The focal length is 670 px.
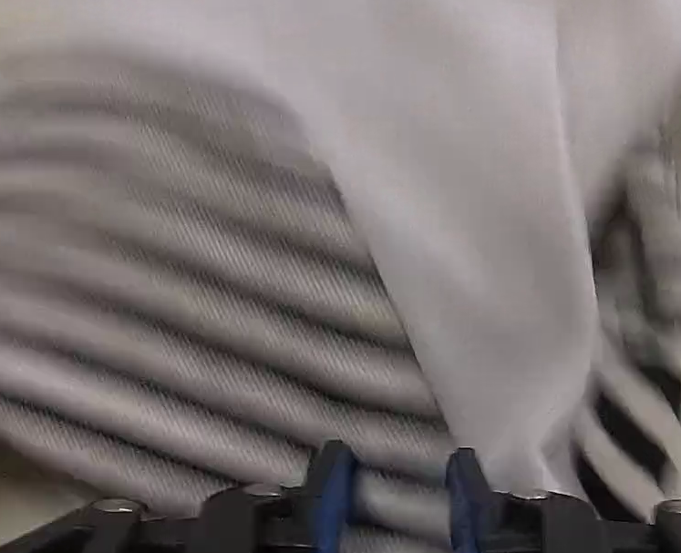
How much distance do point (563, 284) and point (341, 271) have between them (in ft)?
0.167

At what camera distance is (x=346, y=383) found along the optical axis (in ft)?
0.502

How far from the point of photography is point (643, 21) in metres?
0.159

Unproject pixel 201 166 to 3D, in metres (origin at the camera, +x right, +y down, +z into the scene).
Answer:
(-0.035, -0.028, 0.169)

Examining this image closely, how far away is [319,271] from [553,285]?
54 millimetres

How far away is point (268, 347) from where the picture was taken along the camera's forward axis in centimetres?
15.8

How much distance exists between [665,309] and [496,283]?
4.6cm

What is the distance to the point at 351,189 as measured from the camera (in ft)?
0.525

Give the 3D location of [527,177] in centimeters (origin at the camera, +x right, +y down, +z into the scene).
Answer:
(4.2, -2.3, 15.1)

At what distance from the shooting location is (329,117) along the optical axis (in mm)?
166

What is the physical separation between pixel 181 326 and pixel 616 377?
0.343 feet

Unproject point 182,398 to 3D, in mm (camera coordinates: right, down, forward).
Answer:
(-39, 30, 162)

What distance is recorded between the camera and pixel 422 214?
15.5cm

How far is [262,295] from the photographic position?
161mm

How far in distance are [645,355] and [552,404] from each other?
29 millimetres

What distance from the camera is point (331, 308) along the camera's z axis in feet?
0.517

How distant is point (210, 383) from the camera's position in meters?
0.159

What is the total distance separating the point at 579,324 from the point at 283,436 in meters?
0.072
